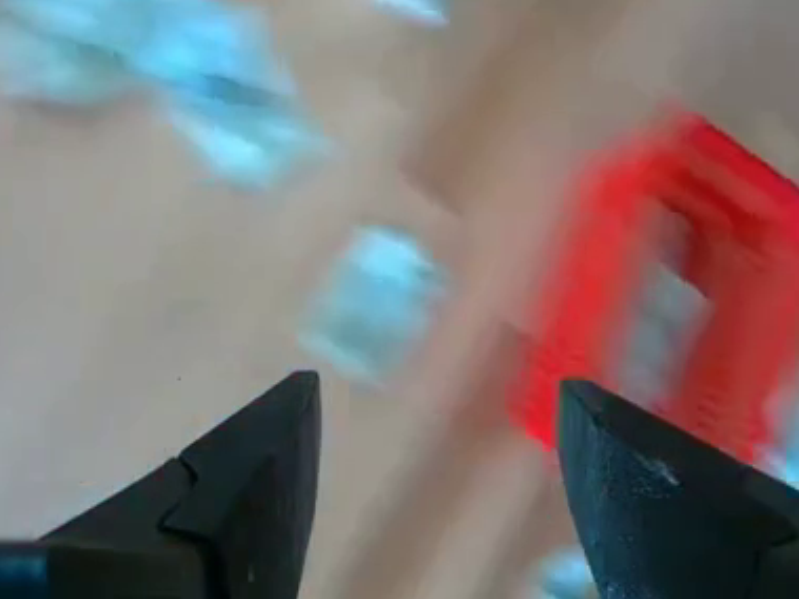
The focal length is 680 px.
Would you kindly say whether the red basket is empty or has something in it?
It has something in it

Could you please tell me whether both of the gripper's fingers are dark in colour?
Yes, both gripper fingers are dark.

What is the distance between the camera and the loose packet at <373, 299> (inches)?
It's 10.8 inches away.

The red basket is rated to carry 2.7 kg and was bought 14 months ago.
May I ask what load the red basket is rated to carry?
2.7 kg

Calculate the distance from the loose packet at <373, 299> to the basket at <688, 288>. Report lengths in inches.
I'd say 6.9 inches.

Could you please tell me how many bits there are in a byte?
Eight bits

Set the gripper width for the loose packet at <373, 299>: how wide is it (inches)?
Around 1.8 inches across.

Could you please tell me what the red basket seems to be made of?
Plastic

